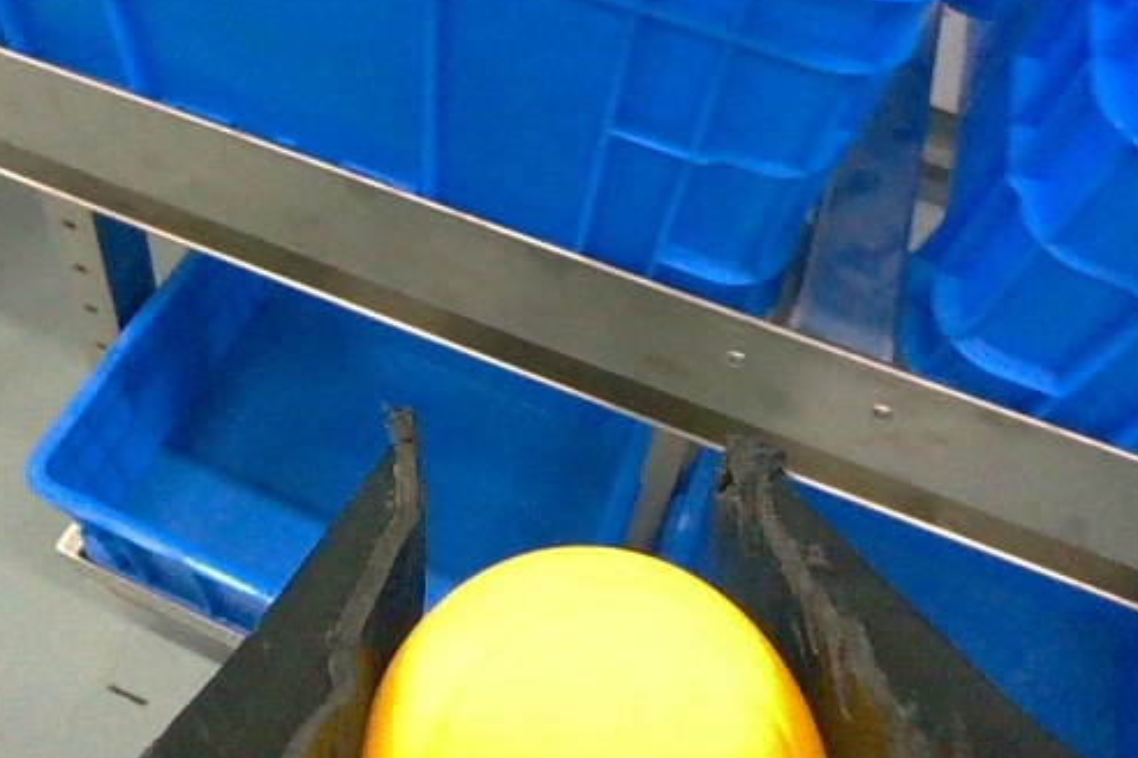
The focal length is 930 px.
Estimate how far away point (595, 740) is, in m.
0.07
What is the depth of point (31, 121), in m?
0.43
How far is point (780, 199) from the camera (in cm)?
30.4
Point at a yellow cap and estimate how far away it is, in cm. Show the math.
Position in the image: (584, 671)
Opposite edges: (387, 672), (787, 672)
Size in the image = 787 - 387 = 400 px
True size ≈ 3.3 cm
Depth = focal length · true size / size in the image = 930 · 3.3 / 400 = 7.7 cm
